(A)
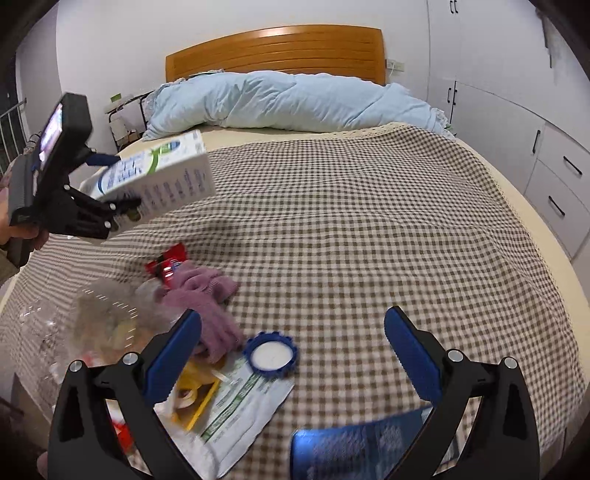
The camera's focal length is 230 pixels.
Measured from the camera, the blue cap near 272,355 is 20.7 cm away.
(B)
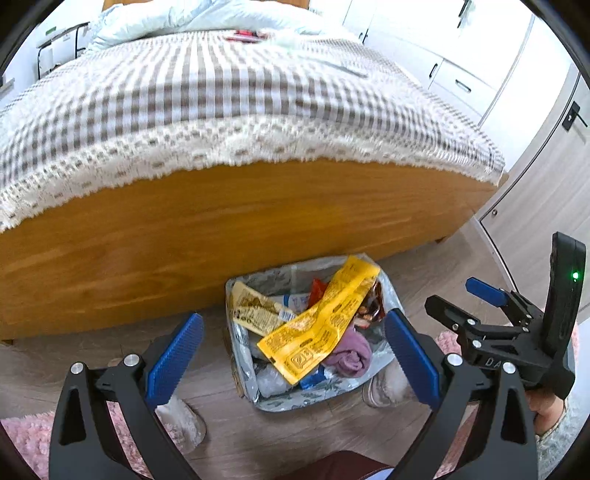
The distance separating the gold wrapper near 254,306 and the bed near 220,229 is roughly 13.9 cm.
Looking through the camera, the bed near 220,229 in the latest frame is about 22.5 cm away.
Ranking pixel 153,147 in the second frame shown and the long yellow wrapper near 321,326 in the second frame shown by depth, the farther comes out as the long yellow wrapper near 321,326 in the second frame shown.
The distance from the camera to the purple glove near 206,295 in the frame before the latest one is 21.5 cm.
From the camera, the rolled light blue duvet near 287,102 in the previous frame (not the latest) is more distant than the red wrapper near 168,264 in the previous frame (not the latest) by 37.8 cm.
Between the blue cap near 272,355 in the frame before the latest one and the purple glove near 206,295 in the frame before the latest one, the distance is 8.9 cm.
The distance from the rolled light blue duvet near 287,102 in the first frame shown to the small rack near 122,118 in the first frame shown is 168.6 cm.
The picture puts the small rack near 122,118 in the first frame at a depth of 129.1 cm.
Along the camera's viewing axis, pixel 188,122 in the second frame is 12.9 cm out.
